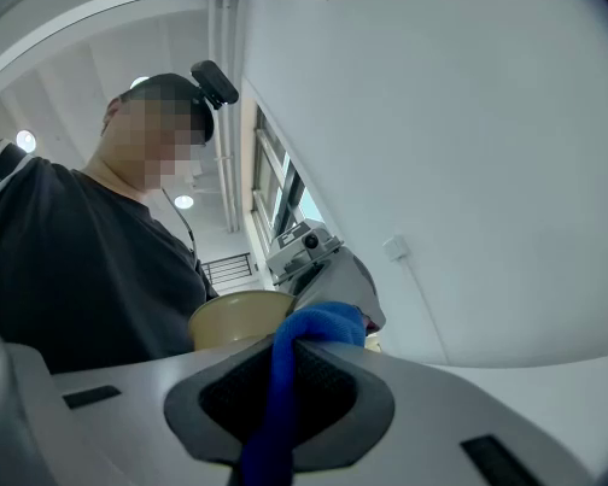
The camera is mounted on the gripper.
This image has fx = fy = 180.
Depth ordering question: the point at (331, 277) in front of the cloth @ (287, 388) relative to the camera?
Nope.

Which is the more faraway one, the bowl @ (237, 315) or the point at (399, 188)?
point at (399, 188)

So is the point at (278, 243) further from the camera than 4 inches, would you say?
Yep.

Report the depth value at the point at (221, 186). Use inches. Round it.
170

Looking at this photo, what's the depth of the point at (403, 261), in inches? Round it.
28

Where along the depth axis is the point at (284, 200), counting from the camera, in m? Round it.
2.42

